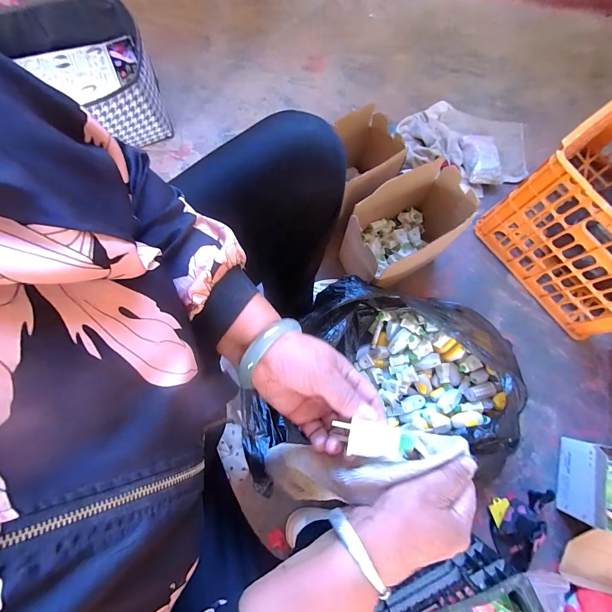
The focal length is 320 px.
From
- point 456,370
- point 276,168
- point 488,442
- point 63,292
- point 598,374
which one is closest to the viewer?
point 63,292

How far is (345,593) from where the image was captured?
0.718ft

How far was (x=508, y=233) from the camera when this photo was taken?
2.601 ft

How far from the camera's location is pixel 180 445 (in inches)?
8.05

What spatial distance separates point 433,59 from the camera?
3.326 feet

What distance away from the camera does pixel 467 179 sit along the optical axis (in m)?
0.854

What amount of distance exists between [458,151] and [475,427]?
2.315 feet

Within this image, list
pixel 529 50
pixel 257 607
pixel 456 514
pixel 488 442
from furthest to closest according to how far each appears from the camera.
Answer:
pixel 529 50
pixel 488 442
pixel 456 514
pixel 257 607

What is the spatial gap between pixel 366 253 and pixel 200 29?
0.938m

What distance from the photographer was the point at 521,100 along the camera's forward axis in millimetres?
963

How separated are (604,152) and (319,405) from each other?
114.7cm

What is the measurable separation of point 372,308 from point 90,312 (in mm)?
598

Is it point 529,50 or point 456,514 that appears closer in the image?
point 456,514

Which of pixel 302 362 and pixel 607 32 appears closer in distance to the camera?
pixel 302 362

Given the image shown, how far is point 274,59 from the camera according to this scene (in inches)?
38.03

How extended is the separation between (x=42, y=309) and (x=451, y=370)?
2.365 ft

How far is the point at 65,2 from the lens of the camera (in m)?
0.811

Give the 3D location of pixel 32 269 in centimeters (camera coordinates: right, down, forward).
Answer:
(-11.5, -1.5, 13.6)

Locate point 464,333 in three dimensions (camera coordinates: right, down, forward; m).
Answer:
(0.327, 0.057, 0.668)

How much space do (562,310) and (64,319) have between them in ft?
3.187

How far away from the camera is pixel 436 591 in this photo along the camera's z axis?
516mm

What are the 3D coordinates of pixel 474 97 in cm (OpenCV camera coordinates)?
(48.9, -60.5, 93.9)

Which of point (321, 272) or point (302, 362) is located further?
point (321, 272)
